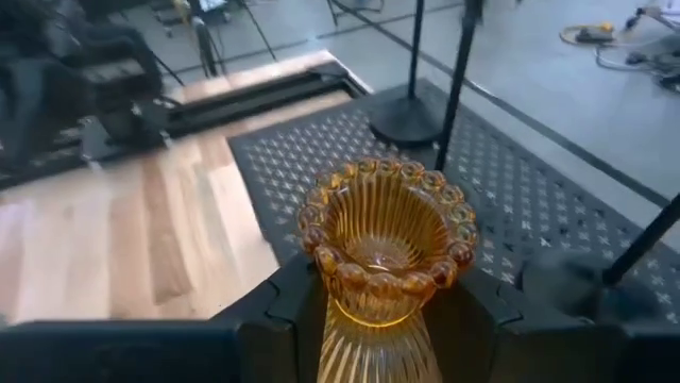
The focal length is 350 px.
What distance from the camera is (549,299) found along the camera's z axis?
0.182 metres

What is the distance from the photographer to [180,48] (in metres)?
2.930

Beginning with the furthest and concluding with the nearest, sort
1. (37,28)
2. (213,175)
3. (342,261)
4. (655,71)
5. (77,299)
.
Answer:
(655,71) > (213,175) > (77,299) > (37,28) > (342,261)

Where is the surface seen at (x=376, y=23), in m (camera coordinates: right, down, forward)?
(0.318, -1.507, 3.068)

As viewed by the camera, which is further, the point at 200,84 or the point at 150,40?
the point at 150,40

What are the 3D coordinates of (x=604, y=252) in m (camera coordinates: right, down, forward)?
(0.162, 0.036, 0.212)

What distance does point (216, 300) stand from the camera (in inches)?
13.95

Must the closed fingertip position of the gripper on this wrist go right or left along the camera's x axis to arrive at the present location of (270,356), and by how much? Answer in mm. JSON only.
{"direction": "left", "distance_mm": 20}

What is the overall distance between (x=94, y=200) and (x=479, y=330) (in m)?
0.539

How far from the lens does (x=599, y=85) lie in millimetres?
2181

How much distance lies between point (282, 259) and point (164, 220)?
0.282m

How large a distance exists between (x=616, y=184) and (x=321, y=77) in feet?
5.270

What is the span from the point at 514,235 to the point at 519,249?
11 millimetres

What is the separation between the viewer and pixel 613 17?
9.361ft

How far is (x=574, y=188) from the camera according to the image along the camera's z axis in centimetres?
24.8

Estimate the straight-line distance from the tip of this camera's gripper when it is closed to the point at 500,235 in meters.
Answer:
0.149

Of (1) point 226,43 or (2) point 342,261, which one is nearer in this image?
(2) point 342,261

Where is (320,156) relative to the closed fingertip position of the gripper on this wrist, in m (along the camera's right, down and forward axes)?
(-0.028, -0.049, 0.179)

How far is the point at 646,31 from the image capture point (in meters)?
2.629

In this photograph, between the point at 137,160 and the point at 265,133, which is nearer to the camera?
the point at 265,133

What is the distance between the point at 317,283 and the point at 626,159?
2.149 meters

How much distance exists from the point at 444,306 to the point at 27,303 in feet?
1.508

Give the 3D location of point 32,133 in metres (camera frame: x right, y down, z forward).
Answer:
(-0.227, -0.044, 0.253)

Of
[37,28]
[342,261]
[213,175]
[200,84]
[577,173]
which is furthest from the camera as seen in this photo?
[577,173]

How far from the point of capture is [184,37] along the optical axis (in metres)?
3.095

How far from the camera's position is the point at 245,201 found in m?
0.450

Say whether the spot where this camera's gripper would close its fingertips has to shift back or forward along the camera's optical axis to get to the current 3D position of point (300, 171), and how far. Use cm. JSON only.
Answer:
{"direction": "forward", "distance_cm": 16.8}
